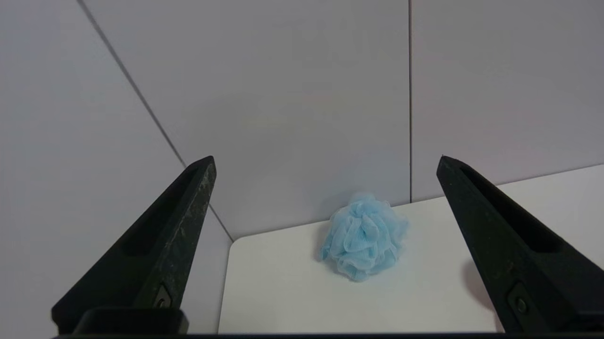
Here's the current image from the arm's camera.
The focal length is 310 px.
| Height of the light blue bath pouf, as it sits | 10.9 centimetres. |
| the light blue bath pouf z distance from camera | 49.7 centimetres. |
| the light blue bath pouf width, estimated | 13.2 centimetres. |
